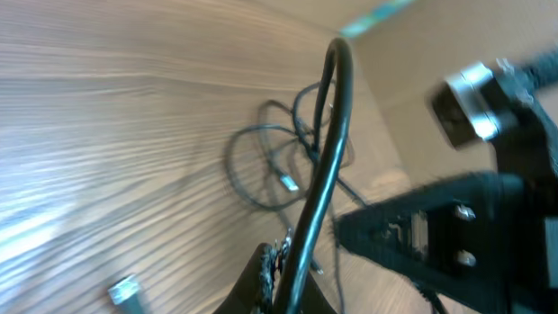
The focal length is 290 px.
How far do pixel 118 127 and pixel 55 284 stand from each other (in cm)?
12.7

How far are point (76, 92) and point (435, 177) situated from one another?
773 mm

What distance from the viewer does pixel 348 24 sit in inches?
29.25

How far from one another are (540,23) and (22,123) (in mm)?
843

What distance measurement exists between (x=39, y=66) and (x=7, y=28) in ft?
0.105

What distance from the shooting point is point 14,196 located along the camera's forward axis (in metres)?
0.189

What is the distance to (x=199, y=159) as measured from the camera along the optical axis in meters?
0.304

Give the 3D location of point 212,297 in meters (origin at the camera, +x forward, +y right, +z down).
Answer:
(0.264, -0.060, 0.127)

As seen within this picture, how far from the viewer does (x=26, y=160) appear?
0.199 metres

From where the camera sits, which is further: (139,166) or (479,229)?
(139,166)

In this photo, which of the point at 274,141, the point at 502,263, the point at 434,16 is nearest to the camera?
the point at 502,263

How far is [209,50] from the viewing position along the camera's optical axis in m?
0.373

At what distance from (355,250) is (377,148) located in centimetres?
57.4

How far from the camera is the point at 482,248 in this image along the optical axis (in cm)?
13.3

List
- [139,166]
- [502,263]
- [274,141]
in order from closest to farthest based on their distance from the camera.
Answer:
[502,263], [139,166], [274,141]

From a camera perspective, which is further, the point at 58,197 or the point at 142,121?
the point at 142,121

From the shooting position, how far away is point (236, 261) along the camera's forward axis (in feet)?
0.971

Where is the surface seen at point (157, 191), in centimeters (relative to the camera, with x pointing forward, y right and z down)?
(26.0, -10.8, 3.0)

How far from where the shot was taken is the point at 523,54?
0.606 metres

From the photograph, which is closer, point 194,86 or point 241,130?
point 194,86

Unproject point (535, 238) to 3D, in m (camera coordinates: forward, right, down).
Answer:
(0.127, 0.113, 0.036)

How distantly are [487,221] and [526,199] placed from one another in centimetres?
2.1

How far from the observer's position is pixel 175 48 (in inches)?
13.05
